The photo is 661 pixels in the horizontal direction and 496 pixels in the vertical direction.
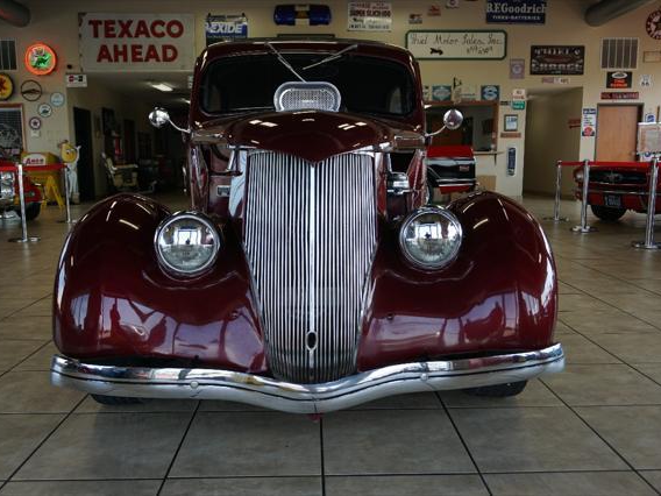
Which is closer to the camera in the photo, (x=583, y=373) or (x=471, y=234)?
(x=471, y=234)

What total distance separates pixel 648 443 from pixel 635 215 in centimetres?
1005

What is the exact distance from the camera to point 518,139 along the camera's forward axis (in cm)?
1514

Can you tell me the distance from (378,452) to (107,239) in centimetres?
131

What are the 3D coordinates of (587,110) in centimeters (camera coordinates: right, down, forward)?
(639, -344, 1508)

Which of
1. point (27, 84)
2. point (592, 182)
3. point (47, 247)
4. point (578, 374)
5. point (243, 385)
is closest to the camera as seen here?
point (243, 385)

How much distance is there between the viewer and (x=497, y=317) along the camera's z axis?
216cm

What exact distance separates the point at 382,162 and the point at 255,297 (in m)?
0.78

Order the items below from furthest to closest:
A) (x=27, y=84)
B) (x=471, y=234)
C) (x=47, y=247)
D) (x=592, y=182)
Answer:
(x=27, y=84), (x=592, y=182), (x=47, y=247), (x=471, y=234)

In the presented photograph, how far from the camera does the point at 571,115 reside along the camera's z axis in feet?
51.9

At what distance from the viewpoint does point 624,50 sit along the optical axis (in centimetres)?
1484

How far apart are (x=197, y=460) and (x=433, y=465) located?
88 centimetres

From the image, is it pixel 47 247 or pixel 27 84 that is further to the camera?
pixel 27 84

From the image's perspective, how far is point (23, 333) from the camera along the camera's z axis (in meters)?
3.88

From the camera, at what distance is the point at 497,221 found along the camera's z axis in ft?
7.89

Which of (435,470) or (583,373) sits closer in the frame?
(435,470)

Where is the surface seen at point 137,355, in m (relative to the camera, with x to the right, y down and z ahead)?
(-0.67, 0.38, 2.08)

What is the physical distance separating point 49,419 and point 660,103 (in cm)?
1617

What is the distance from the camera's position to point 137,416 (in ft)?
8.65

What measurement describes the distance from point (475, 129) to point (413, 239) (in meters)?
15.5

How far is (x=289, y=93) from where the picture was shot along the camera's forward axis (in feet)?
9.79

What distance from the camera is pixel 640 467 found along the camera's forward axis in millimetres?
2208

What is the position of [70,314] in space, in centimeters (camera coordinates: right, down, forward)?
(-92, 24, 210)
